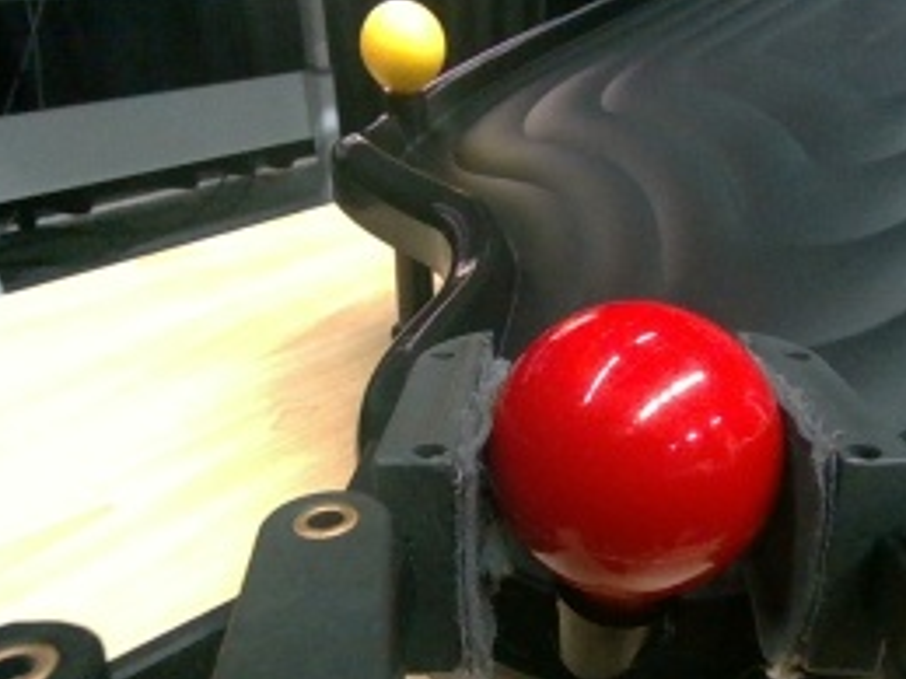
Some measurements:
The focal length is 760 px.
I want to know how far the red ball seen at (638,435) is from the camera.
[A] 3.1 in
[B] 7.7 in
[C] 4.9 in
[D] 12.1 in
[A] 3.1 in
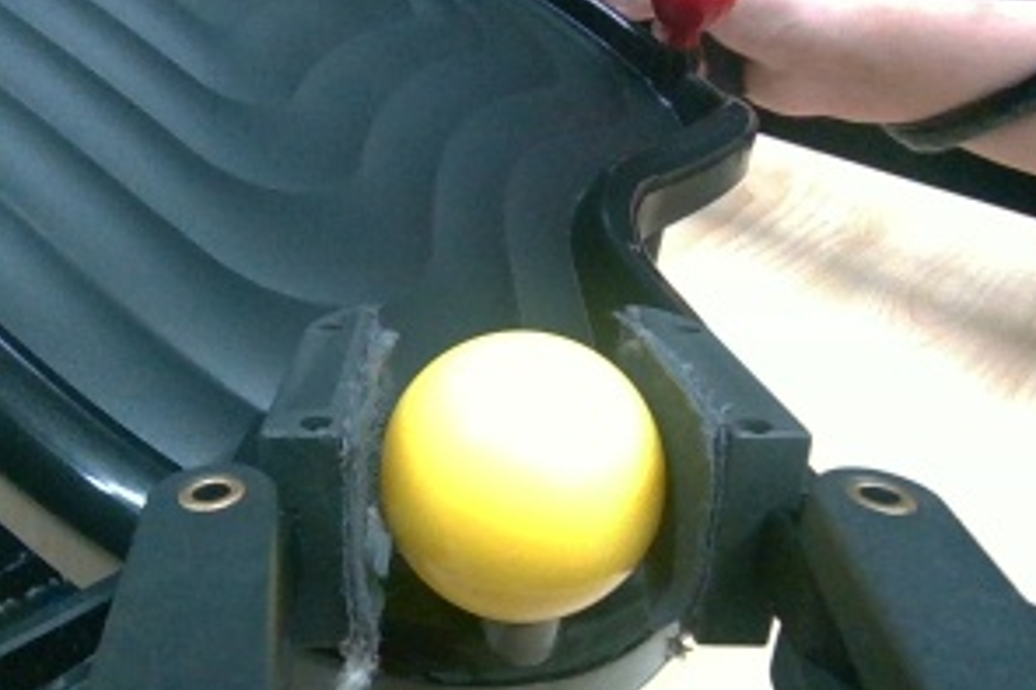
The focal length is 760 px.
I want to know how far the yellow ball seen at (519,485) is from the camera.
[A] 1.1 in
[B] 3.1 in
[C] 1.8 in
[B] 3.1 in
